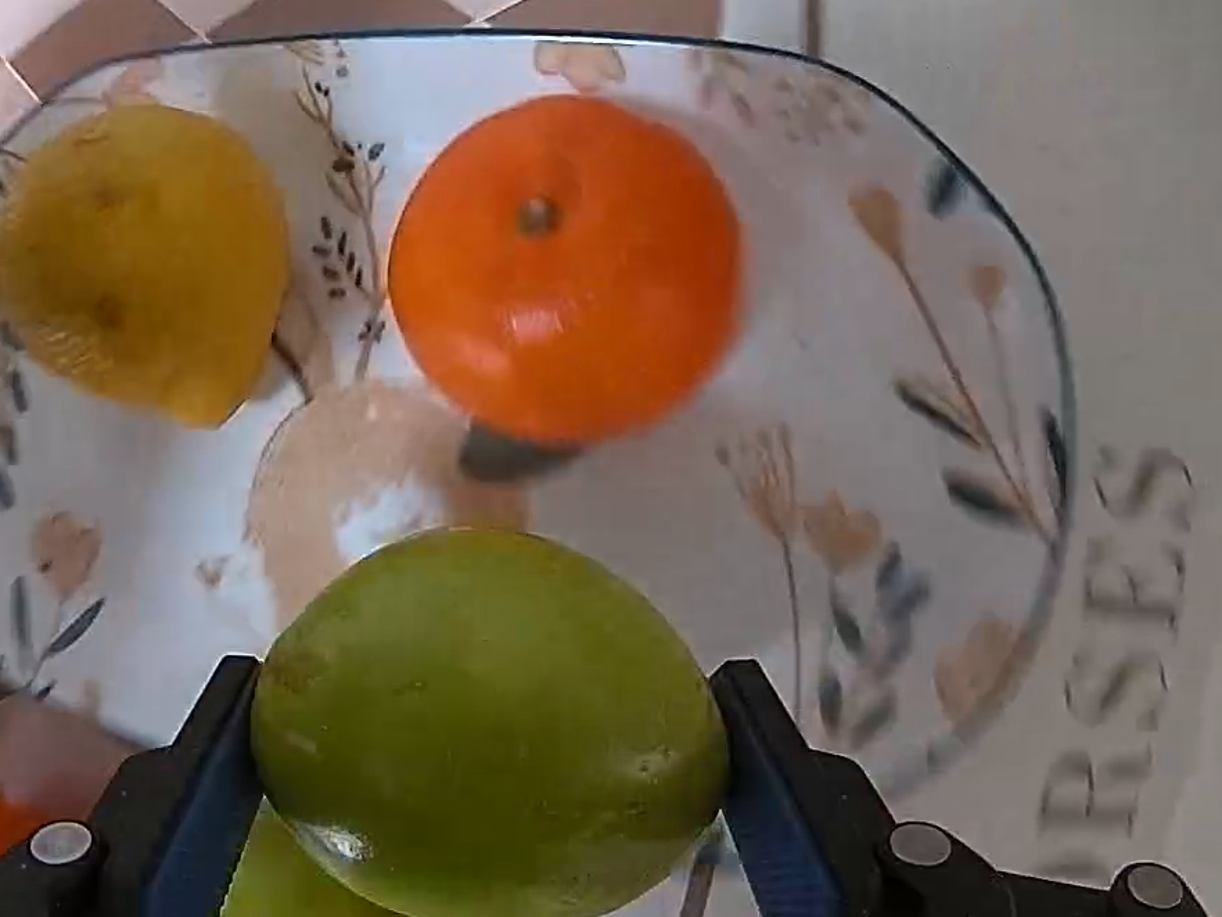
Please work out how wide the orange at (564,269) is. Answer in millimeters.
It's about 59 mm across.
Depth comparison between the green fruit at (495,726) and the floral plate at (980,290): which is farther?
The floral plate is the more distant one.
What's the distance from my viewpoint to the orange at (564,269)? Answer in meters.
Its depth is about 0.13 m.
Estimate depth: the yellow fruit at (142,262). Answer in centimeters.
Roughly 14 cm from the viewpoint.
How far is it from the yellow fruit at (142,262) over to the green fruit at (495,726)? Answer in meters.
My estimate is 0.10 m.
